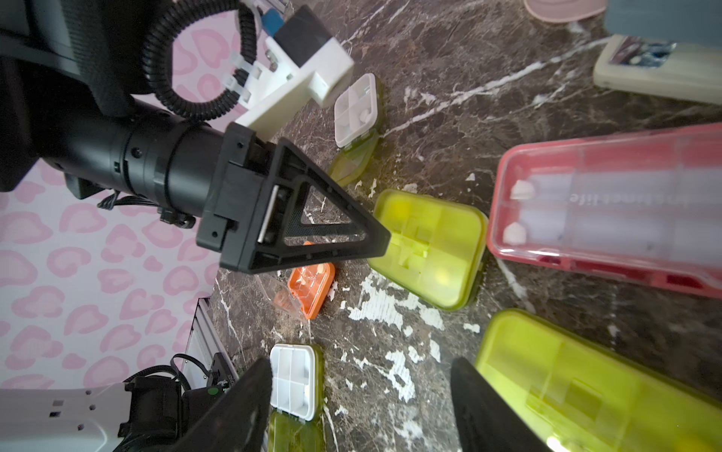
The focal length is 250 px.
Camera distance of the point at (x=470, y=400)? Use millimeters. 78
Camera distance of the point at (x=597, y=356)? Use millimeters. 121
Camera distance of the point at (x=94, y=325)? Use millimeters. 532
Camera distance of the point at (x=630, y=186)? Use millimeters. 119
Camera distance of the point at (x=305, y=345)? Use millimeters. 292
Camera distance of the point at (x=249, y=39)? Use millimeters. 160
